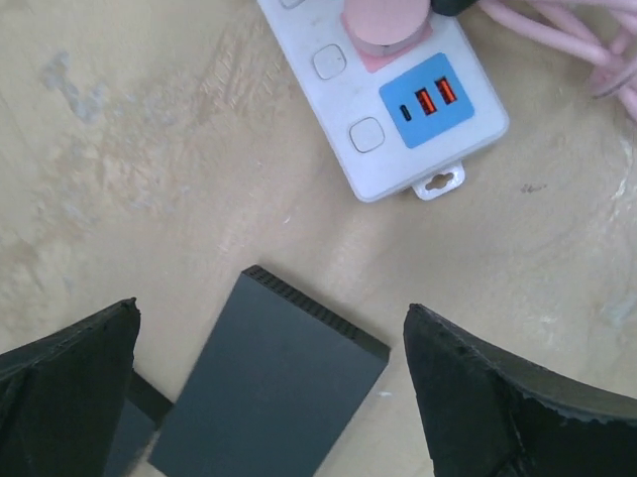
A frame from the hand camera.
- Which sits closer to the camera, the spot at [317, 52] or the spot at [255, 420], in this frame?
[A] the spot at [255, 420] [B] the spot at [317, 52]
- B
- Of the spot at [415, 44] and the spot at [228, 33], which one is farther from the camera?
[A] the spot at [415, 44] [B] the spot at [228, 33]
- B
- For my depth test, please say which of the spot at [95, 389] and the spot at [414, 296] is the farther object.
[A] the spot at [414, 296] [B] the spot at [95, 389]
- A
- distance camera the spot at [572, 35]
[A] 10.7 centimetres [B] 20.5 centimetres
- B
- Any idea how far the spot at [255, 420] is from the spot at [228, 33]?
[A] 11.2 centimetres [B] 24.1 centimetres [C] 5.2 centimetres [D] 2.4 centimetres
- B
